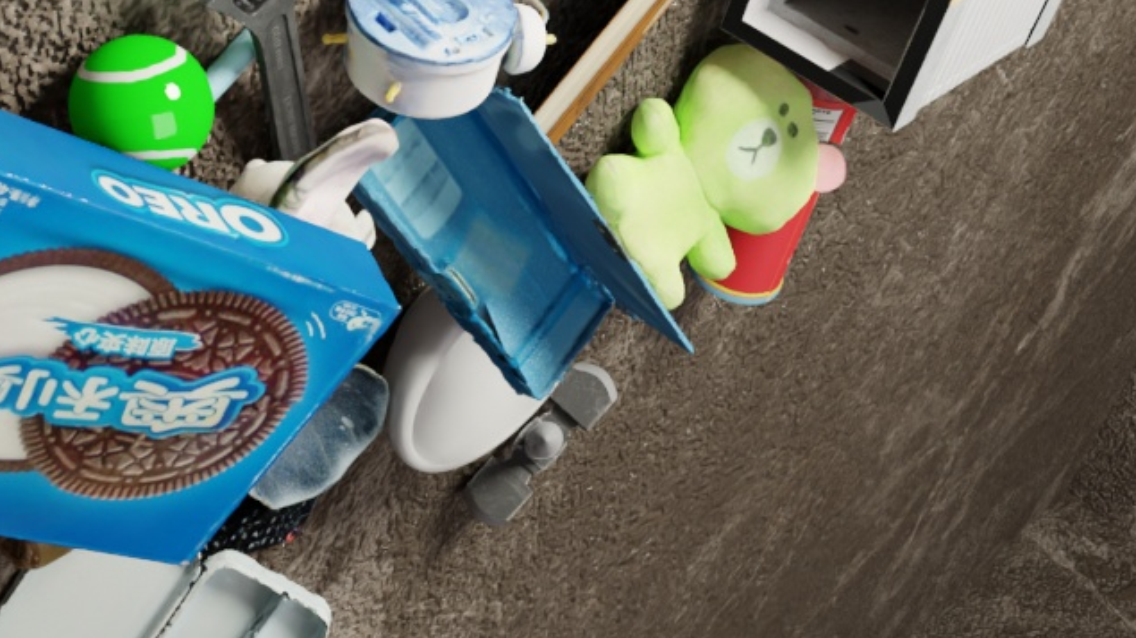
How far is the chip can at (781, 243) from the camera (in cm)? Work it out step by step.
Edges: (842, 100), (735, 304)
Real size parallel to the image plane: about 18.1 cm
Size in pixels = sqrt((842 - 735)^2 + (304 - 100)^2) = 230 px
Focal length: about 1640 px
Depth = focal length * real size / size in pixels = 1640 * 18.1 / 230 = 129.1 cm
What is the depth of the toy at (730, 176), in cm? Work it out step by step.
Edges: (614, 235), (812, 97)
Real size parallel to the image plane: about 17.3 cm
Size in pixels = sqrt((812 - 614)^2 + (235 - 97)^2) = 241 px
Depth = focal length * real size / size in pixels = 1640 * 17.3 / 241 = 117.7 cm
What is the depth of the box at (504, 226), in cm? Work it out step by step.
Edges: (381, 114), (690, 350)
Real size parallel to the image plane: about 22.8 cm
Size in pixels = sqrt((690 - 381)^2 + (350 - 114)^2) = 389 px
Depth = focal length * real size / size in pixels = 1640 * 22.8 / 389 = 96.1 cm
